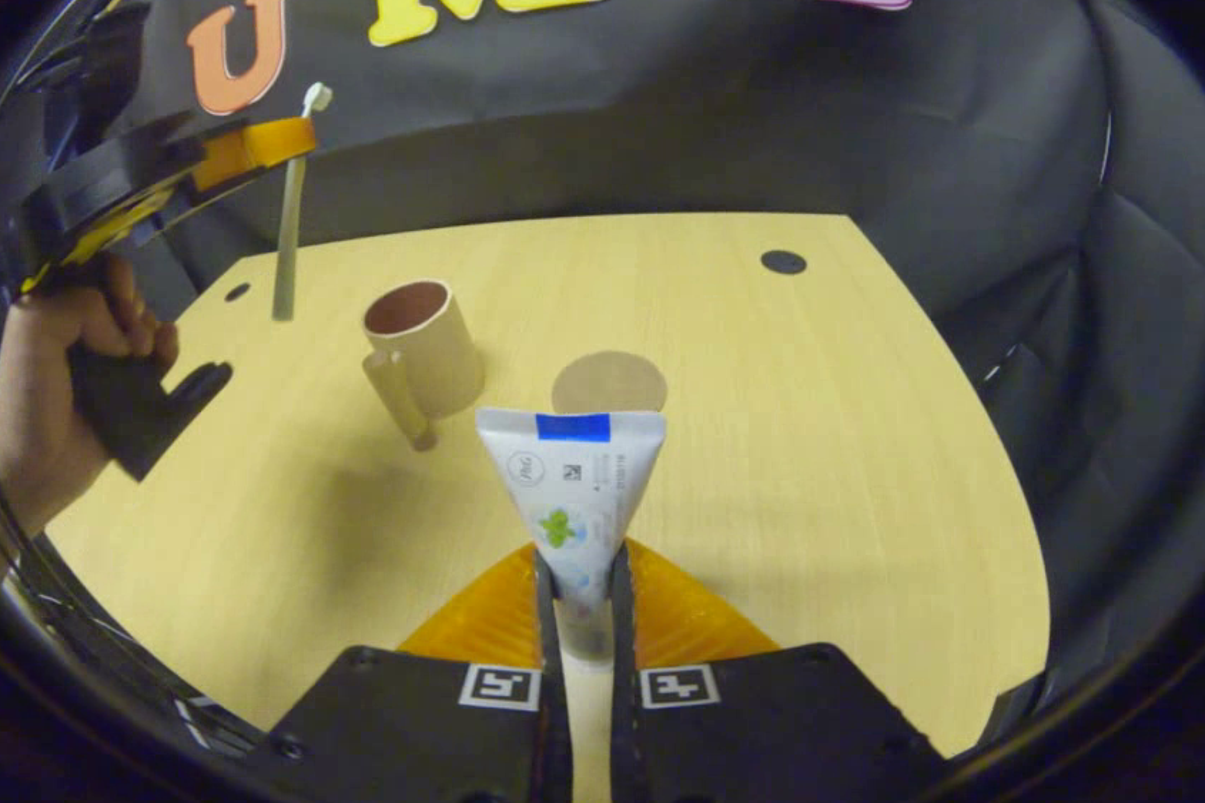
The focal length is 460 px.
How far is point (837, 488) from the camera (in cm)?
26.5
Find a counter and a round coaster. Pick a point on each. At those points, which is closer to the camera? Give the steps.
Counter: at (819, 459), depth ≈ 28.5 cm
Round coaster: at (611, 380), depth ≈ 36.4 cm
Depths: 28.5 < 36.4
Answer: counter
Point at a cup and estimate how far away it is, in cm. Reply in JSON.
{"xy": [425, 344], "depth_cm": 29.9}
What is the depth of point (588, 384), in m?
0.36
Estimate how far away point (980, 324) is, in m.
0.56
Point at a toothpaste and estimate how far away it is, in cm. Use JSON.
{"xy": [569, 495], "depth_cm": 11.4}
